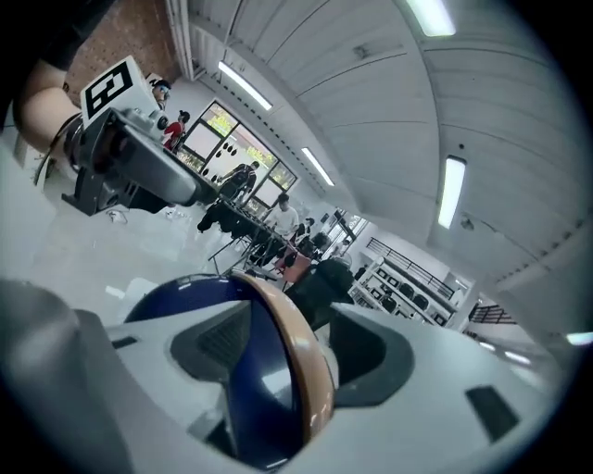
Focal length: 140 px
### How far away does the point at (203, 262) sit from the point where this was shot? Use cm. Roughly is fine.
I'd say 185 centimetres.

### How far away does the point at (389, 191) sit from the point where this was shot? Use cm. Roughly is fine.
I'd say 225 centimetres.

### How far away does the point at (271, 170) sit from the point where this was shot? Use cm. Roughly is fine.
I'd say 407 centimetres.

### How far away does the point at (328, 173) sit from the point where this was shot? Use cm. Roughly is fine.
I'd say 329 centimetres.

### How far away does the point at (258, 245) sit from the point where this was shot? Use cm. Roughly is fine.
I'd say 178 centimetres.

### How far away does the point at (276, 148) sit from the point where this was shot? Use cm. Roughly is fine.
I'd say 362 centimetres.

